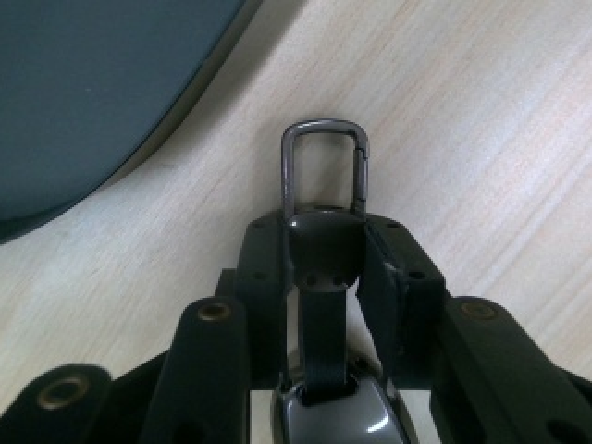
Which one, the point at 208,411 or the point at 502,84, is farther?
the point at 502,84

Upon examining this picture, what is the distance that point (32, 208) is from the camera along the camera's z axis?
0.326 ft

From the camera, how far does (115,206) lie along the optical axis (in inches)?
4.03

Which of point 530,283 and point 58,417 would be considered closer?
point 58,417

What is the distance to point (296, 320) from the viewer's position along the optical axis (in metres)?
0.098

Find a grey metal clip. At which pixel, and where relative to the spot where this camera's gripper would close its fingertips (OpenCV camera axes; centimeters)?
[324,171], offset (0.1, -2.0, -1.4)

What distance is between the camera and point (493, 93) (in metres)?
0.106

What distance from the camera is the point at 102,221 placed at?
103 mm

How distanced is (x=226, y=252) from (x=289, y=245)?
0.028 m

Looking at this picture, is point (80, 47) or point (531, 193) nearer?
point (80, 47)

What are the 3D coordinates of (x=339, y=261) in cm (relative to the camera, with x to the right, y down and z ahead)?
(0.9, 0.9, 8.9)

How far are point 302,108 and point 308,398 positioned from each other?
70 millimetres

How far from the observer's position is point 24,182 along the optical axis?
0.098 metres

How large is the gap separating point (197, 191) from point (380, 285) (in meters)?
0.053

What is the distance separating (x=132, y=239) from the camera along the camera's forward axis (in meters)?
0.105

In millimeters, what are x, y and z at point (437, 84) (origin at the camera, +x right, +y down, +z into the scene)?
(36, -35, 104)

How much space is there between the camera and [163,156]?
100 millimetres

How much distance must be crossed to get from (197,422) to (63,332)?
81mm
